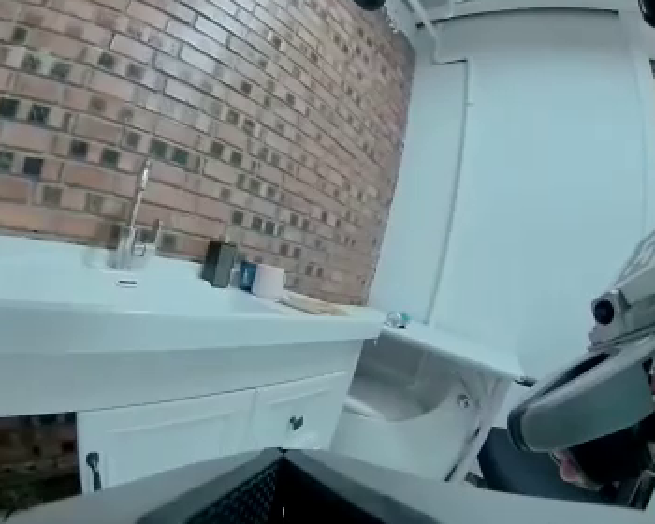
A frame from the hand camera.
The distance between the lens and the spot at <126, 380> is 27.5 centimetres.
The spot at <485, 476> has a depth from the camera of 70.5 centimetres.
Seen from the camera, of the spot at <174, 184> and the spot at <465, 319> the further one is the spot at <465, 319>.
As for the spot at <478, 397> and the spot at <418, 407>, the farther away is the spot at <418, 407>.
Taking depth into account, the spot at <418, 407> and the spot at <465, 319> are 58.7 centimetres apart.
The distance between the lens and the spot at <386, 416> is 93.7 centimetres.
